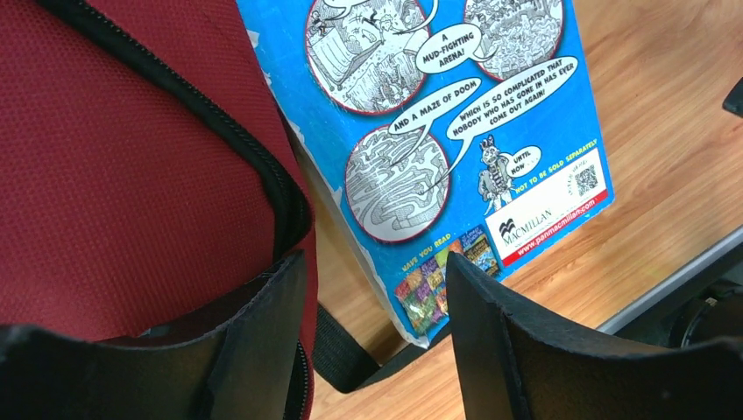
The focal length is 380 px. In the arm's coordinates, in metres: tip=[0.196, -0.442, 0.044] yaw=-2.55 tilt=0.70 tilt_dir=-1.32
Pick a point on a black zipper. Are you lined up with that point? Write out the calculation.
Black zipper: pixel (222, 132)
Spot straight below the gripper: (374, 257)
Offset right in the image ≈ -0.051 m
Offset up in the image ≈ 0.048 m
Image right, in the arm's axes = (cos(yaw), sin(yaw)) = (cos(-2.55), sin(-2.55)) = (-0.830, -0.558)
Image up, in the arm's axes = (-sin(yaw), cos(yaw)) = (0.558, -0.830)
Move = offset right × image right + offset up × image up = -0.051 × (-0.830, -0.558) + 0.048 × (0.558, -0.830) = (0.069, -0.011) m
Goal = tip + move = (0.196, -0.442) + (0.069, -0.011) = (0.265, -0.453) m
Length of the move = √(0.069² + (-0.011)²) = 0.070 m
Lined up (within 0.02 m)? 0.070 ≥ 0.02, so no
